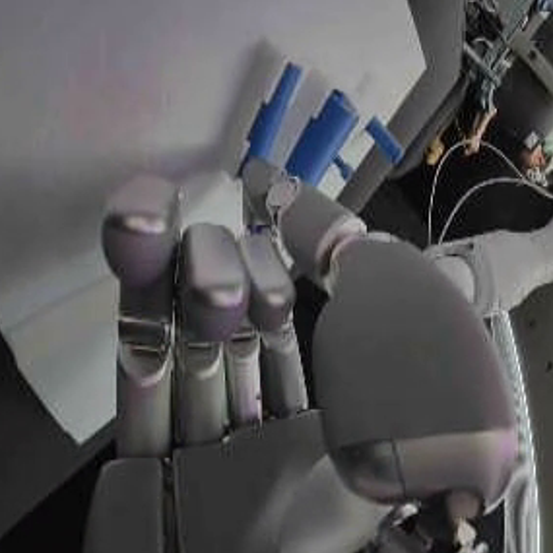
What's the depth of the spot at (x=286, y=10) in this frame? 3.4 inches
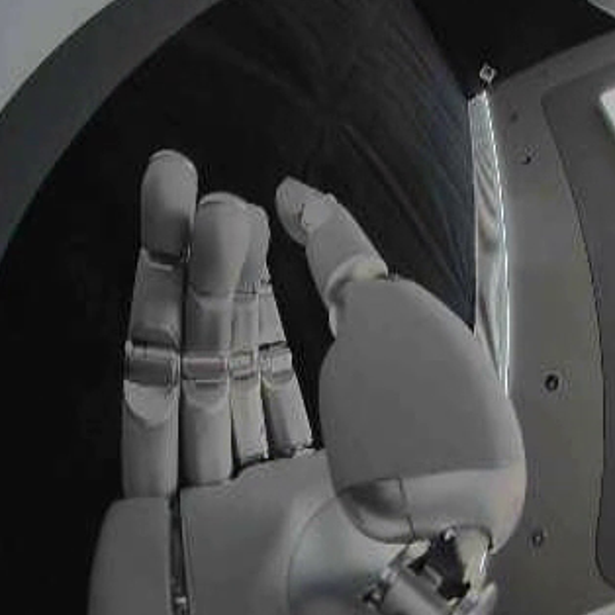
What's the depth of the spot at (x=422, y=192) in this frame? 51.7 inches
